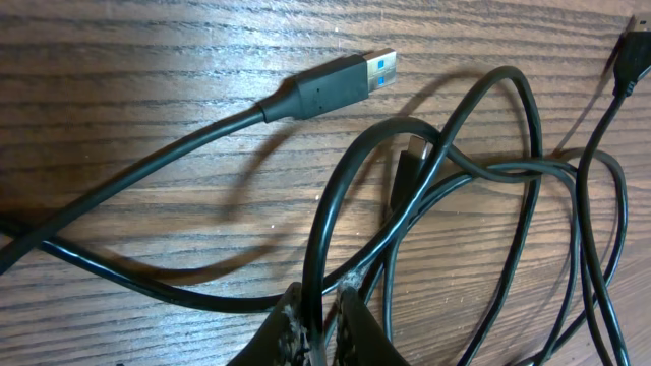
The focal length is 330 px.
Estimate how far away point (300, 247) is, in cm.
12.7
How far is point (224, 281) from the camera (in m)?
0.12
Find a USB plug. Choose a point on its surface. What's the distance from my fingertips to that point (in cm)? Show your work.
Where the fingertips would meet: pixel (323, 300), depth ~ 9.5 cm
USB plug: pixel (333, 85), depth ~ 10.5 cm
Ahead = object depth - fingertip depth = 10.5 - 9.5 = 1.0 cm
Right of the fingertips ~ 0.3 cm
Down from the fingertips ~ -6.5 cm
Straight-line distance = sqrt(ahead**2 + right**2 + down**2) = sqrt(1.0**2 + 0.3**2 + (-6.5)**2) = 6.6 cm
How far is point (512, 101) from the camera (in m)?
0.16
